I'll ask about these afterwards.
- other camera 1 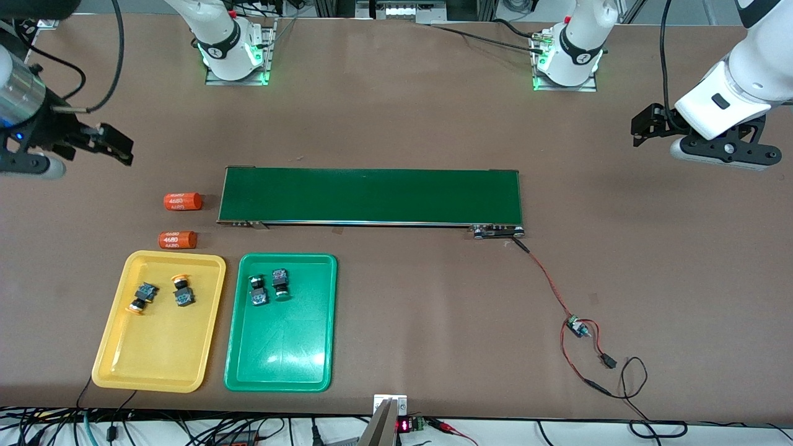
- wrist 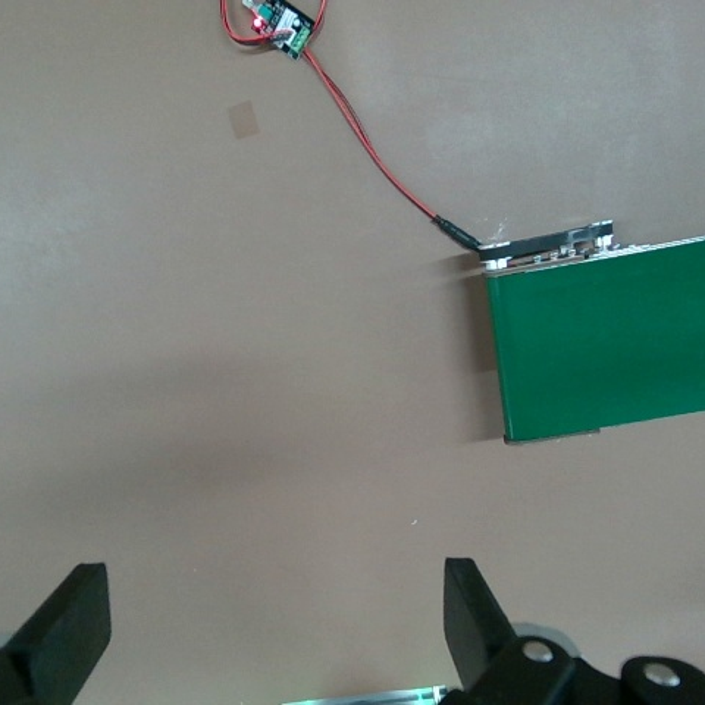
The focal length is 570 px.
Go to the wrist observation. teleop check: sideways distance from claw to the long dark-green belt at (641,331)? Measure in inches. Right: 11.2 inches.
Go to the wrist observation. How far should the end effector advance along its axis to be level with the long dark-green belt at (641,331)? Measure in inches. Approx. 12.7 inches.
